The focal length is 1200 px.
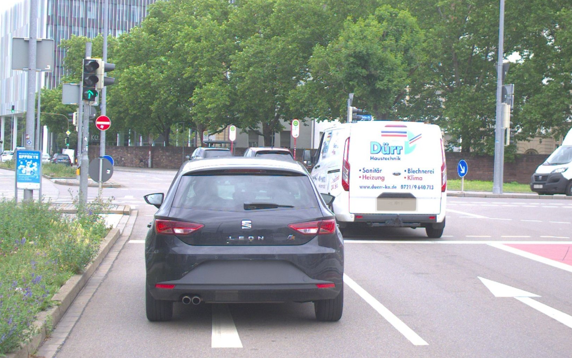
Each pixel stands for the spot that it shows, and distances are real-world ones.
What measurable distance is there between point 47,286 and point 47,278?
161 millimetres

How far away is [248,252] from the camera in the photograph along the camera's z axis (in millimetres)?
9232

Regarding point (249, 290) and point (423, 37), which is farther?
point (423, 37)

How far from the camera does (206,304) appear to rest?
31.0 feet

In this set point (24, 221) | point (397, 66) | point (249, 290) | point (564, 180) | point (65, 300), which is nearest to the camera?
point (249, 290)

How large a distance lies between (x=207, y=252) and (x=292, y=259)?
67cm

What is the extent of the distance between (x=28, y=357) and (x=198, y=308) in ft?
5.29

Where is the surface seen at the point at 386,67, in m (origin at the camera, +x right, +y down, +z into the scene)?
(6.09, -6.70, 72.91)

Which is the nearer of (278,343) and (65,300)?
(278,343)

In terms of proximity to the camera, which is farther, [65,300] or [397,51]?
[397,51]

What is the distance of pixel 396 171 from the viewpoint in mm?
19343

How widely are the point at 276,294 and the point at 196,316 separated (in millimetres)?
728

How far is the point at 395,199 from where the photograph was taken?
63.6ft

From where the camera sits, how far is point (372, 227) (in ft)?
66.3

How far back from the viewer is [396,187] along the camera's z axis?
1933cm

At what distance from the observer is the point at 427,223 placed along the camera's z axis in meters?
19.4

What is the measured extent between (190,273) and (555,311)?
4237 millimetres

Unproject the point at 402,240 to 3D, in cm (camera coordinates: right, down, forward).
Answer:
(203, 105, 2082)

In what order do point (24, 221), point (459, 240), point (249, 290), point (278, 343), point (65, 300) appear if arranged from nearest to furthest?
1. point (249, 290)
2. point (278, 343)
3. point (65, 300)
4. point (24, 221)
5. point (459, 240)

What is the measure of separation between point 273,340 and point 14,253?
5.13 meters

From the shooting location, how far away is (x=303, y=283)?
31.1 feet

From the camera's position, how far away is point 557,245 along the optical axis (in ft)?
66.0

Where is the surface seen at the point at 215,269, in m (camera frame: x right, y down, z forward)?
(-0.55, 0.70, 9.40)
